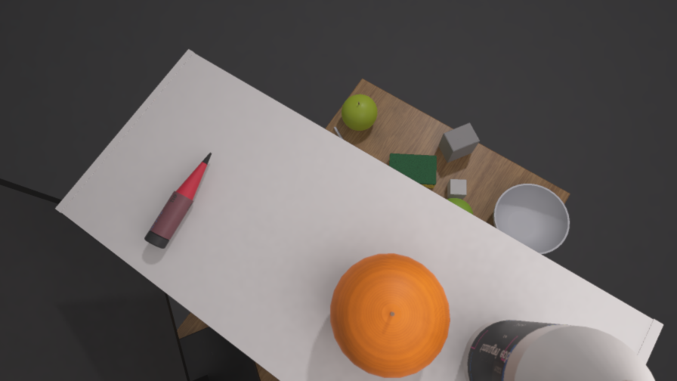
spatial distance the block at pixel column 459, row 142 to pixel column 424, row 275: 57.7 centimetres
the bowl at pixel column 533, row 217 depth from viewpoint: 80.2 centimetres
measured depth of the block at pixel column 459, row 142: 79.2 centimetres
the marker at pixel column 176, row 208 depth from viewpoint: 34.1 centimetres
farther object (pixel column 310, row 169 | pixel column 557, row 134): pixel column 557, row 134
